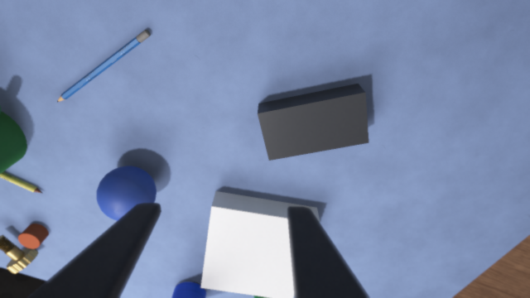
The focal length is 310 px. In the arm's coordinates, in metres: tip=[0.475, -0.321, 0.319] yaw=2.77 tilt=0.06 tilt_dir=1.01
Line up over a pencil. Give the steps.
Pencil: at (105, 64)
Going straight down, the gripper lands at: (260, 37)
Offset right in the image ≈ -0.163 m
Offset up in the image ≈ -0.031 m
Image right, in the arm's axes = (cos(yaw), sin(yaw)) = (cos(2.77), sin(2.77)) = (-0.932, 0.363)
Image up, in the arm's axes = (-sin(yaw), cos(yaw)) = (-0.363, -0.932)
Move = offset right × image right + offset up × image up = -0.163 × (-0.932, 0.363) + (-0.031) × (-0.363, -0.932) = (0.163, -0.030) m
Target = tip + move = (0.475, -0.321) + (0.163, -0.030) = (0.638, -0.351) m
Distance to move = √(0.163² + (-0.030)²) = 0.166 m
Lined up already (within 0.02 m)? 0.166 ≥ 0.02, so no
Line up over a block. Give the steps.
Block: at (314, 122)
Going straight down, the gripper lands at: (260, 37)
Offset right in the image ≈ 0.061 m
Offset up in the image ≈ -0.078 m
Image right, in the arm's axes = (cos(yaw), sin(yaw)) = (cos(2.77), sin(2.77)) = (-0.932, 0.363)
Image up, in the arm's axes = (-sin(yaw), cos(yaw)) = (-0.363, -0.932)
Move = offset right × image right + offset up × image up = 0.061 × (-0.932, 0.363) + (-0.078) × (-0.363, -0.932) = (-0.029, 0.095) m
Target = tip + move = (0.475, -0.321) + (-0.029, 0.095) = (0.446, -0.226) m
Distance to move = √((-0.029)² + 0.095²) = 0.099 m
Lined up already (within 0.02 m)? 0.099 ≥ 0.02, so no
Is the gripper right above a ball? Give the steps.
Ball: at (124, 190)
Going straight down, the gripper lands at: (260, 37)
Offset right in the image ≈ -0.147 m
Offset up in the image ≈ -0.158 m
Image right, in the arm's axes = (cos(yaw), sin(yaw)) = (cos(2.77), sin(2.77)) = (-0.932, 0.363)
Image up, in the arm's axes = (-sin(yaw), cos(yaw)) = (-0.363, -0.932)
Move = offset right × image right + offset up × image up = -0.147 × (-0.932, 0.363) + (-0.158) × (-0.363, -0.932) = (0.194, 0.094) m
Target = tip + move = (0.475, -0.321) + (0.194, 0.094) = (0.669, -0.227) m
Distance to move = √(0.194² + 0.094²) = 0.216 m
Lined up (within 0.02 m)? 0.216 ≥ 0.02, so no
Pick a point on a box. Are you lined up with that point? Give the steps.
Box: at (249, 247)
Going straight down, the gripper lands at: (260, 37)
Offset right in the image ≈ -0.009 m
Offset up in the image ≈ -0.264 m
Image right, in the arm's axes = (cos(yaw), sin(yaw)) = (cos(2.77), sin(2.77)) = (-0.932, 0.363)
Image up, in the arm's axes = (-sin(yaw), cos(yaw)) = (-0.363, -0.932)
Move = offset right × image right + offset up × image up = -0.009 × (-0.932, 0.363) + (-0.264) × (-0.363, -0.932) = (0.104, 0.243) m
Target = tip + move = (0.475, -0.321) + (0.104, 0.243) = (0.579, -0.078) m
Distance to move = √(0.104² + 0.243²) = 0.264 m
Lined up (within 0.02 m)? 0.264 ≥ 0.02, so no
